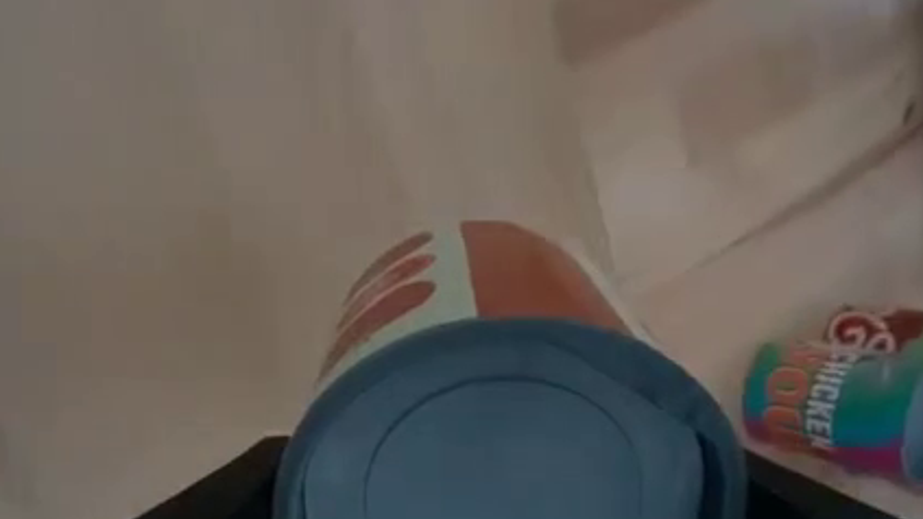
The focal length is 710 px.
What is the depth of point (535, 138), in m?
0.236
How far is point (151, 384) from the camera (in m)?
0.183
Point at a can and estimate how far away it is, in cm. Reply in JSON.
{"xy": [856, 406], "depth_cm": 34.7}
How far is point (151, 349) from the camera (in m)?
0.182
